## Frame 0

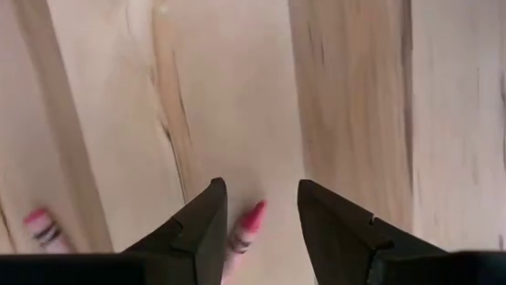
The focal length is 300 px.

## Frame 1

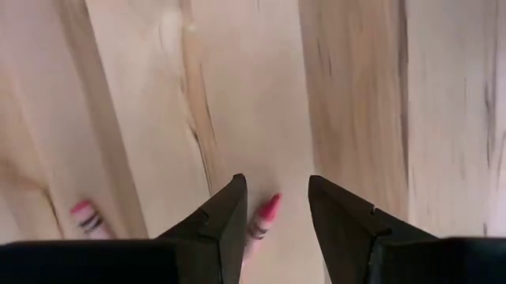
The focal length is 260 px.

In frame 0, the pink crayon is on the left.
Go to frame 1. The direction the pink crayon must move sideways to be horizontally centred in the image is right.
